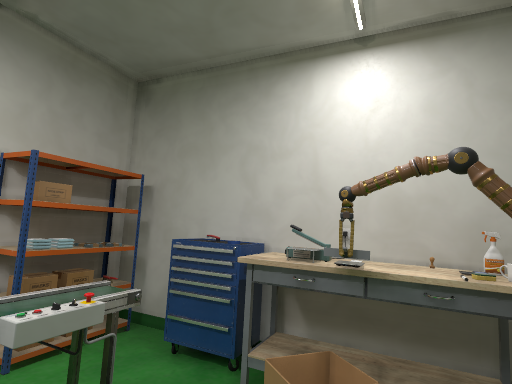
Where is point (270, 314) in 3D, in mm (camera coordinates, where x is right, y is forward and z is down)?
(128, 2705, 1080)

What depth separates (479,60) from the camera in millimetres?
2261

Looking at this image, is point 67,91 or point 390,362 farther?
point 67,91

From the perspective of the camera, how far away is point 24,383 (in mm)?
2039

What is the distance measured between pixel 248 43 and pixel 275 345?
2.594 m

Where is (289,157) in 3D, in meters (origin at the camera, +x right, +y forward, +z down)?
(0.307, 2.809, -0.316)

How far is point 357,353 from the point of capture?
2.226m

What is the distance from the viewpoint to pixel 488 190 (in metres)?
1.316

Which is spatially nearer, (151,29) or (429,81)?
(429,81)

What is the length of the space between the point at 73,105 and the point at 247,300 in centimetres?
254.6

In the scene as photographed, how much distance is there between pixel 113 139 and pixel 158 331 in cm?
213.4

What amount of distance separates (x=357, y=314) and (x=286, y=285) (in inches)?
30.27

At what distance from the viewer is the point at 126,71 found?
3.524 meters

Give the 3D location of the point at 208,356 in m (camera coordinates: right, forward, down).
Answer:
(-0.404, 2.607, 1.397)

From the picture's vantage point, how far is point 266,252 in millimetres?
2699

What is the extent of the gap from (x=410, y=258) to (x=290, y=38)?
2098 millimetres

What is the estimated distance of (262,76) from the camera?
3037 millimetres

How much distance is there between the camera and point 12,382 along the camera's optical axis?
2043 mm

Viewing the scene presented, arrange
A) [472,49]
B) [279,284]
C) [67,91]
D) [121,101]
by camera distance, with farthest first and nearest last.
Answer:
[121,101] → [67,91] → [472,49] → [279,284]

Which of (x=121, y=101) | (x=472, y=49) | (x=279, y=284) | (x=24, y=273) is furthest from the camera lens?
(x=121, y=101)

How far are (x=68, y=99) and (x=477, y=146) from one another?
355.9cm

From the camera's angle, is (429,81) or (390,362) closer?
(390,362)

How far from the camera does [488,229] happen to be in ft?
6.939
